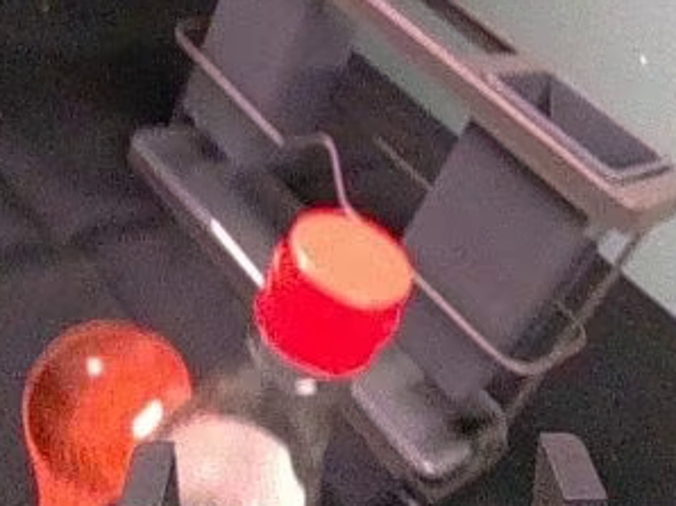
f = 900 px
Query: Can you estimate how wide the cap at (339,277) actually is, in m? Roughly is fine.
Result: approximately 0.03m
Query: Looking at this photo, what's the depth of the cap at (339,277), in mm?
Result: approximately 187mm
